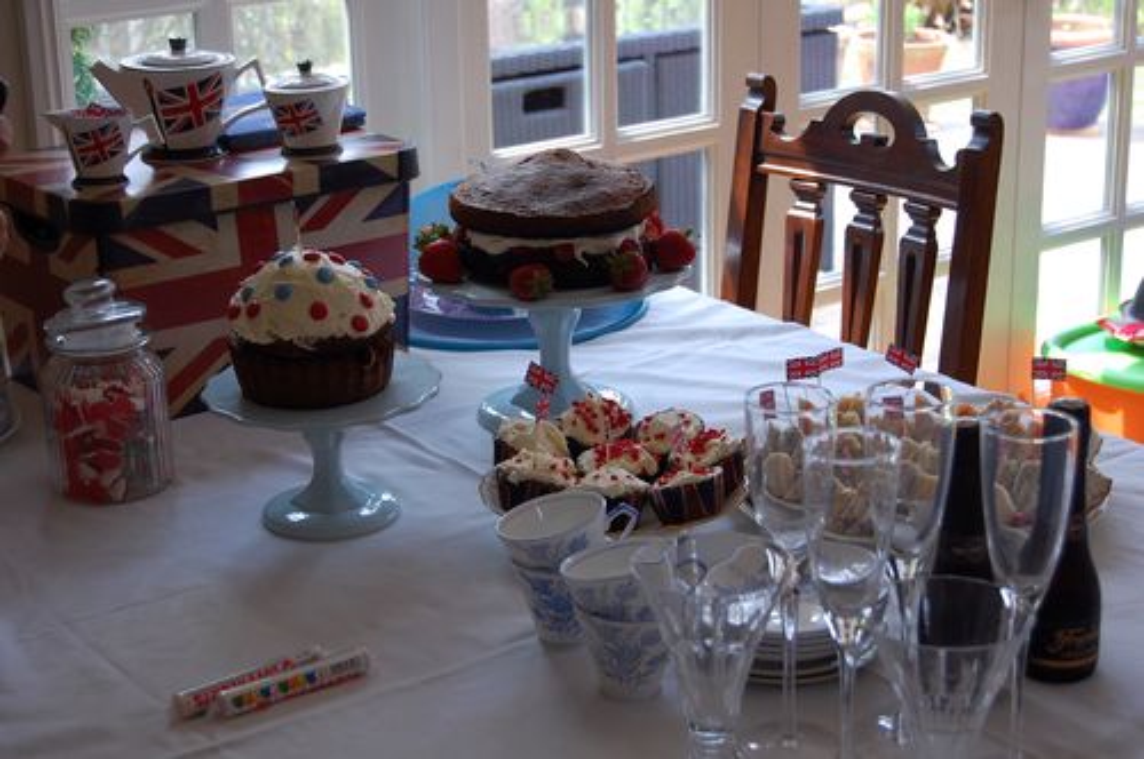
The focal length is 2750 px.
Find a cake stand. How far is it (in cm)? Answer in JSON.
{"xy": [550, 341], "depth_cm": 264.6}
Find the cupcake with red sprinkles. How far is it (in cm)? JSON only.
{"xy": [310, 332], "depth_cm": 234.1}
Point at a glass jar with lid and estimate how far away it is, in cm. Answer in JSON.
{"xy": [104, 398], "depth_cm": 244.9}
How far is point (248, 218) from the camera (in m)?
2.681
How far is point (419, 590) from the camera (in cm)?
226.5
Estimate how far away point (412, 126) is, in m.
3.312
